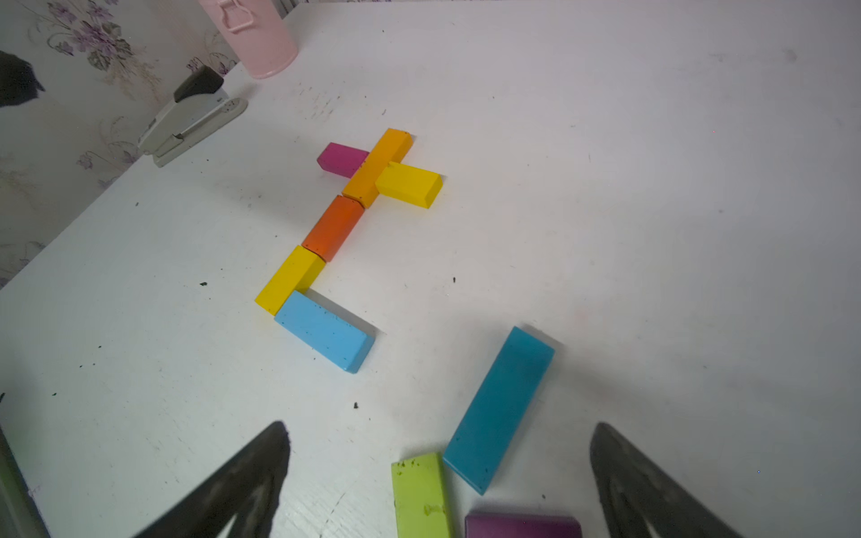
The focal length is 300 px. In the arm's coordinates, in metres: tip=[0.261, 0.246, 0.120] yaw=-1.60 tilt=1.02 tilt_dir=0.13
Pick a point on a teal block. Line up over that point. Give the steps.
Teal block: pixel (501, 405)
Going straight down, the gripper lands at: (473, 448)
Error right in the picture ≈ 0.018 m
Error up in the picture ≈ 0.023 m
Picture right, in the arm's axes = (cos(yaw), sin(yaw)) = (cos(-1.60), sin(-1.60)) = (-0.029, -1.000)
Picture up, in the arm's axes = (-sin(yaw), cos(yaw)) = (1.000, -0.029)
Move = error right × picture right + error up × picture up = 0.018 × (-0.029, -1.000) + 0.023 × (1.000, -0.029) = (0.022, -0.019) m
Target = tip + move = (0.261, 0.246) + (0.022, -0.019) = (0.283, 0.227) m
Length of the move = √(0.022² + (-0.019)²) = 0.029 m
Lined up to begin with (within 0.02 m)? 0.029 ≥ 0.02, so no
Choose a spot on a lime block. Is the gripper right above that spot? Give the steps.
Lime block: pixel (419, 493)
Going straight down, the gripper lands at: (473, 448)
Error right in the picture ≈ -0.031 m
Error up in the picture ≈ -0.021 m
Picture right, in the arm's axes = (cos(yaw), sin(yaw)) = (cos(-1.60), sin(-1.60)) = (-0.029, -1.000)
Picture up, in the arm's axes = (-sin(yaw), cos(yaw)) = (1.000, -0.029)
Move = error right × picture right + error up × picture up = -0.031 × (-0.029, -1.000) + (-0.021) × (1.000, -0.029) = (-0.020, 0.032) m
Target = tip + move = (0.261, 0.246) + (-0.020, 0.032) = (0.241, 0.278) m
Length of the move = √((-0.020)² + 0.032²) = 0.038 m
Lined up (within 0.02 m)? 0.038 ≥ 0.02, so no
